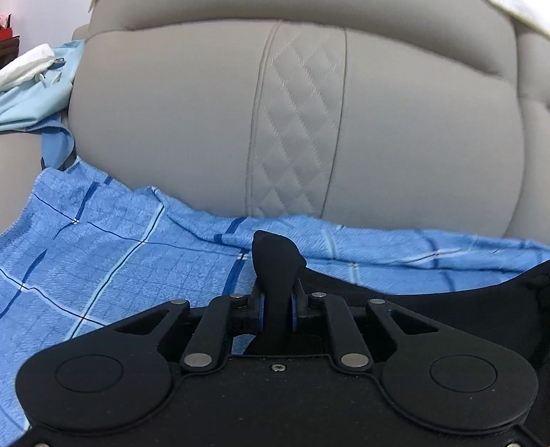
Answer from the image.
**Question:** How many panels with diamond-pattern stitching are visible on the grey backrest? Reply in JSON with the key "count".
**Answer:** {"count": 1}

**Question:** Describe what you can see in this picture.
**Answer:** A blue sheet with a check of darker and lighter lines is spread in front of a padded grey backrest that has a diamond-stitched panel. A black cloth is bunched up on the sheet, rising to a peak in the middle. Black gripper parts fill the bottom of the view, and some pale cloth hangs at the upper left.

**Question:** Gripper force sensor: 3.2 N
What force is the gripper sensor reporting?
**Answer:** 3.2 N

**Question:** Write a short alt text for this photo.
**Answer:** A black cloth lifted to a peak behind a black gripper, with a blue checked sheet and a padded grey backrest beyond.

**Question:** Measure how far the spot at column 115, row 145 and the blue checked bedsheet located at column 100, row 257 are from each other. [m]
**Answer:** 0.134m

**Question:** Relative to the camera, is the blue checked bedsheet located at column 100, row 257 farther off than the spot at column 115, row 145?
**Answer:** No

